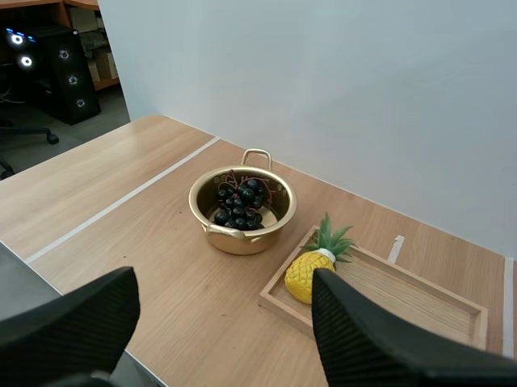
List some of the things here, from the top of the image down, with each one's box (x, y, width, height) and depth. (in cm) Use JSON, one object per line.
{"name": "black computer tower", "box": [5, 24, 95, 100], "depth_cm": 198.6}
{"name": "gold metal pot", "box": [189, 149, 107, 106], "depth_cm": 50.9}
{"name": "yellow toy pineapple", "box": [284, 214, 71, 90], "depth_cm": 43.6}
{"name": "wooden tray", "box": [259, 247, 229, 102], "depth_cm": 43.5}

